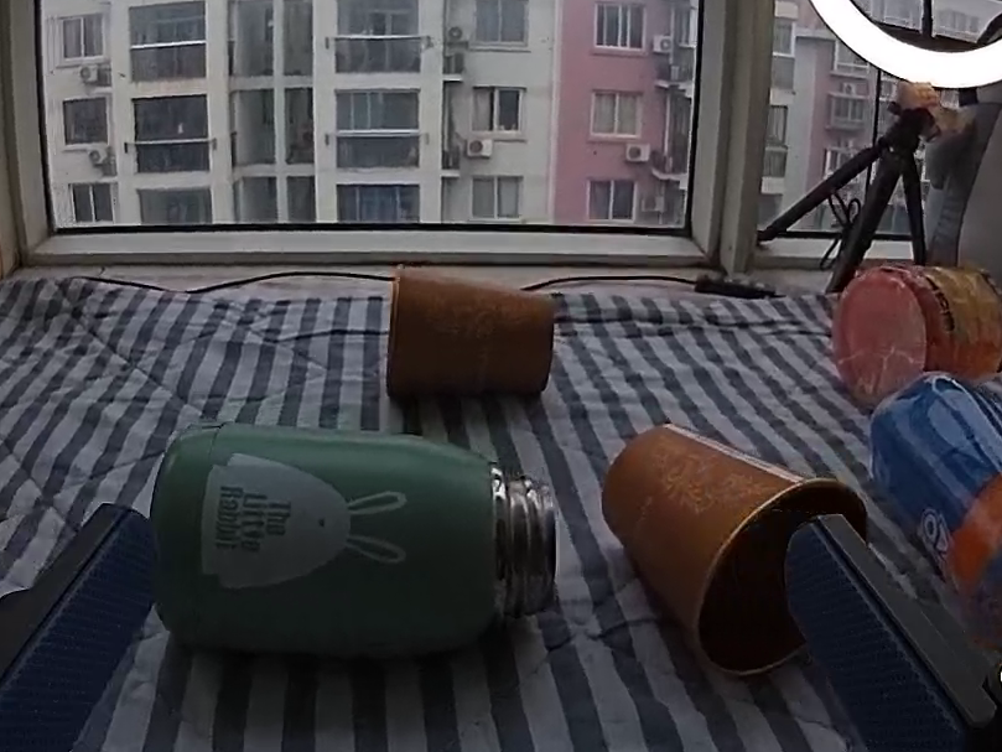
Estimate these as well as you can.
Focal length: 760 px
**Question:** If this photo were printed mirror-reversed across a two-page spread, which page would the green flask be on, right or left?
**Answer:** right

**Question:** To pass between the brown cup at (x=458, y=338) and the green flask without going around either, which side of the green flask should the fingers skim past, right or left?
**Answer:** right

